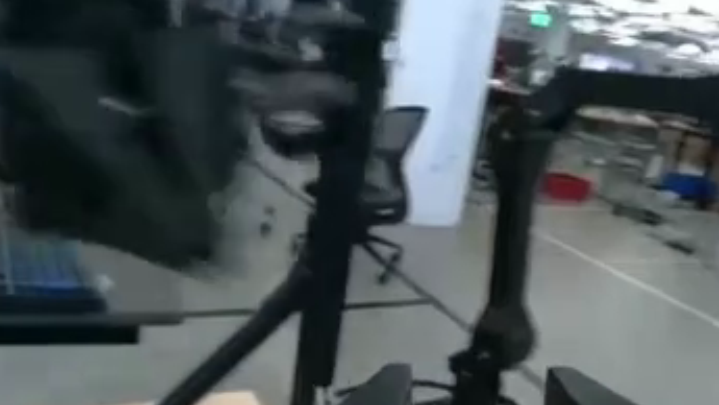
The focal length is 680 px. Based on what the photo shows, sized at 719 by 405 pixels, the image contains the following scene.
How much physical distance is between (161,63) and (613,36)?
5.431 metres

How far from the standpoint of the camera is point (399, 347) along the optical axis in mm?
2988

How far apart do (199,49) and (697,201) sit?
20.910 ft

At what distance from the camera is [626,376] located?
2.953 m

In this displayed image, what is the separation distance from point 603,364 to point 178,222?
318.0 cm

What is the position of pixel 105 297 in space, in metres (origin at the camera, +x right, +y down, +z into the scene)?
(-0.343, 0.131, 0.940)

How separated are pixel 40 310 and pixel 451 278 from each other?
3102 millimetres

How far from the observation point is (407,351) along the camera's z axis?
2.972 metres

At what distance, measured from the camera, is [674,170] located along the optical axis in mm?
5988

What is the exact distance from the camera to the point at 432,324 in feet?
10.776

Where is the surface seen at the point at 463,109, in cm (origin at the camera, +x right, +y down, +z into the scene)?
(69.1, -59.8, 446.3)

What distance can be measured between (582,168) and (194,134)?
6390 mm

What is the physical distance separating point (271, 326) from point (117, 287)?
394 millimetres

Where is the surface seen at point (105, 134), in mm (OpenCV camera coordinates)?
(-75, -19, 212)

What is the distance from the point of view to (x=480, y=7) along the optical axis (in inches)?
169.87

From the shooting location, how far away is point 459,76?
440.0 cm

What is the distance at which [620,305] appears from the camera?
3.823 m

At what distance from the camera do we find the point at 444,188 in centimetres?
461.0
